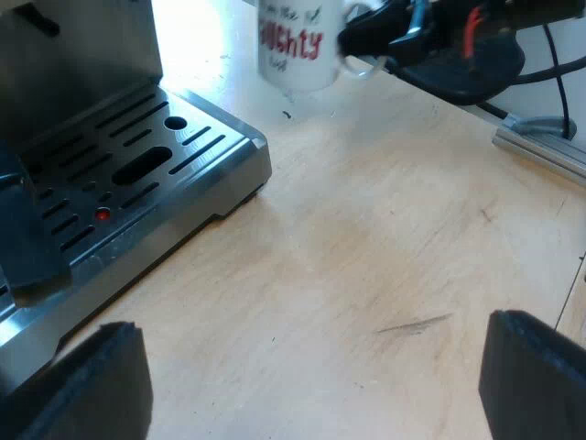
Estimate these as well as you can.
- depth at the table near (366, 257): 48.0 cm
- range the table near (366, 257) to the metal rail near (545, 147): 25.9 cm
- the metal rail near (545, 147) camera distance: 59.5 cm
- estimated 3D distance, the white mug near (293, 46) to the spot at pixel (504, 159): 27.7 cm
